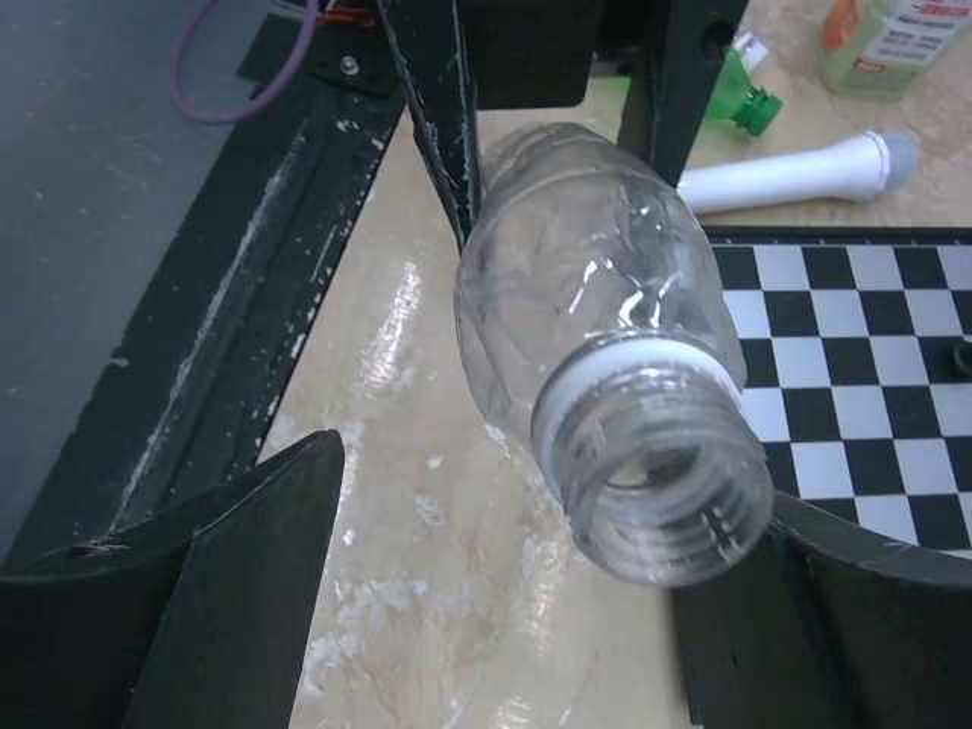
Looking at this frame, how far are the fingertips from the green bottle (millimetres)? Answer in a sentence.
Answer:
That's about 415mm.
